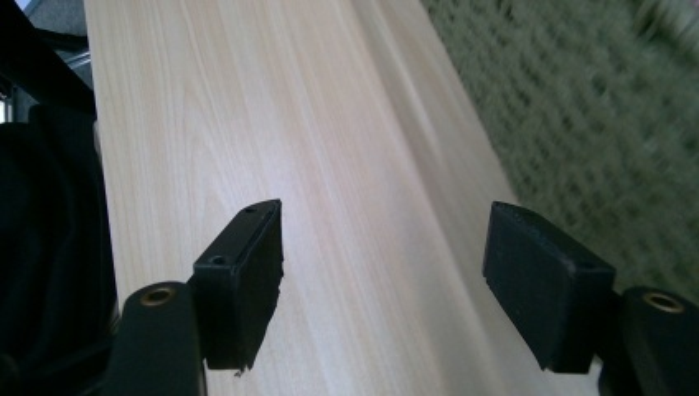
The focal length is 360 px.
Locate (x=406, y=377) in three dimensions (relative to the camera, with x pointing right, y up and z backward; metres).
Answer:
(0.028, -0.088, -0.175)

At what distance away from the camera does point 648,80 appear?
3.64 inches

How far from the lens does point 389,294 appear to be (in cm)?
18.7

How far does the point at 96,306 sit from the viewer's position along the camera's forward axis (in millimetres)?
289

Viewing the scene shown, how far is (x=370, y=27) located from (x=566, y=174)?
0.518 feet

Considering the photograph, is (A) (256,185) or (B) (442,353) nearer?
(B) (442,353)

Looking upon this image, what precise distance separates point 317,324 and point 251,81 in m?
0.161

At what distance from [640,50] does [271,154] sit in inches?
7.06

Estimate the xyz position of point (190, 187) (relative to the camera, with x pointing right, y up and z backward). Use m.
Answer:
(-0.100, 0.007, -0.225)

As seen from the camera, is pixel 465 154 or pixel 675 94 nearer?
pixel 675 94

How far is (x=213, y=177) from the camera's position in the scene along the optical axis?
0.224 meters

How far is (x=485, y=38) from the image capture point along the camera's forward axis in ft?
0.554

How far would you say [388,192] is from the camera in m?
0.203

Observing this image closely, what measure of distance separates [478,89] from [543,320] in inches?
5.74

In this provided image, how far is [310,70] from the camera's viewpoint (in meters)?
0.234

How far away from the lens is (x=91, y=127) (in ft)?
1.152

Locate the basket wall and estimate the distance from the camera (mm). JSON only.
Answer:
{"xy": [609, 124], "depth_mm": 110}

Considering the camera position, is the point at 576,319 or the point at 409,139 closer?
the point at 576,319
